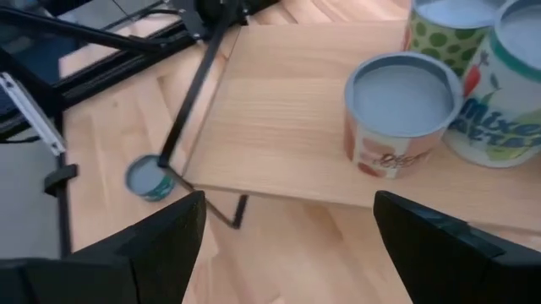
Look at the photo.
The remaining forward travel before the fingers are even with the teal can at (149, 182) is 24.8 centimetres.
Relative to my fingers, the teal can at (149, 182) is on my left.
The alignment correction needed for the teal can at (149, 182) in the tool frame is 17.8 centimetres left and 11.7 centimetres down.
